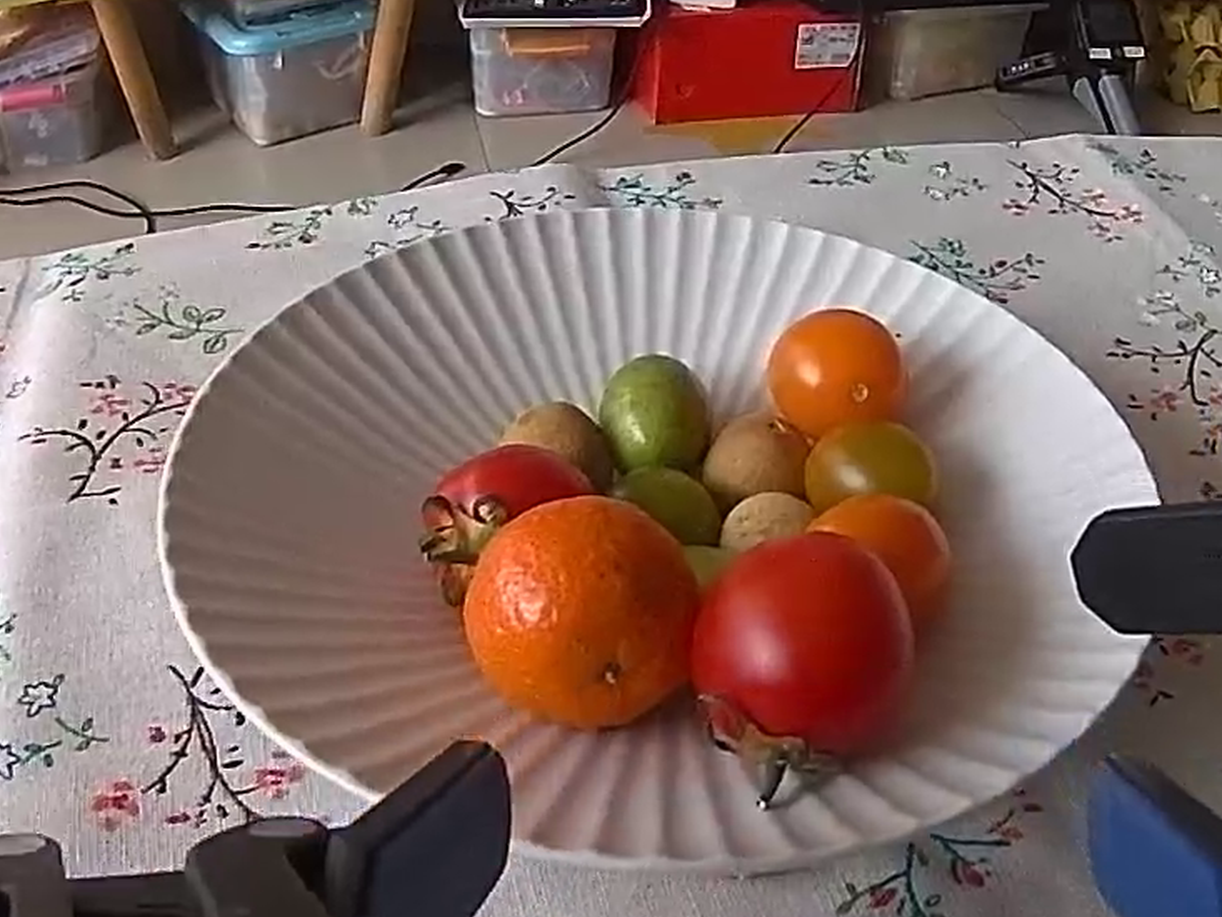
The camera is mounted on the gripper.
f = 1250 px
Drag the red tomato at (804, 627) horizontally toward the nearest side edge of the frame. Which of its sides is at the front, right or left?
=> Right.
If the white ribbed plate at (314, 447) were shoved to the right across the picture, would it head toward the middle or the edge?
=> The middle.
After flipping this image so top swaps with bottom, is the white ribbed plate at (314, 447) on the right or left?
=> Left.
